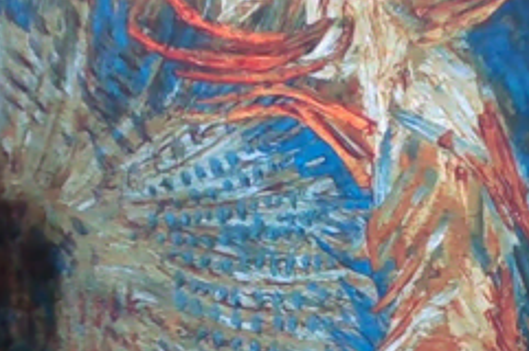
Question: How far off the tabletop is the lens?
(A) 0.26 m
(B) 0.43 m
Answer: B

